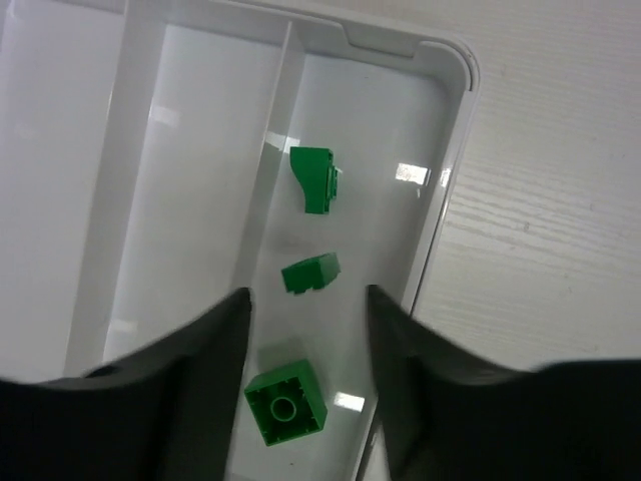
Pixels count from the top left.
| the small brick @ [310, 273] distance from lens (millimeters) | 161 |
| distance between the square brick @ [284, 406] and the small brick @ [310, 273] (millimeters) | 83 |
| the square brick @ [284, 406] distance to camera (millimeters) | 201 |
